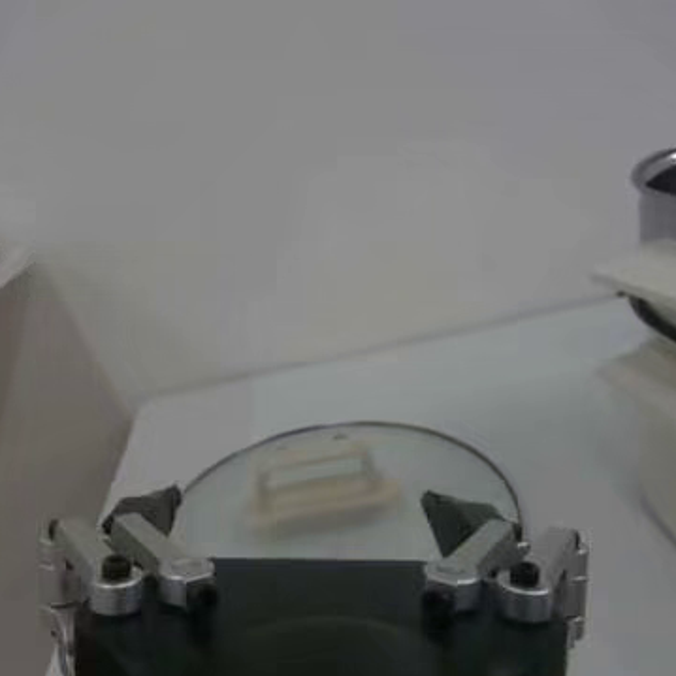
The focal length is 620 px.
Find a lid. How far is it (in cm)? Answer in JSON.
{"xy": [311, 496], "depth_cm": 45.0}
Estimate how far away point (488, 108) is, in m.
0.639
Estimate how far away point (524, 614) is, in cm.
14.2
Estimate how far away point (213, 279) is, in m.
0.697
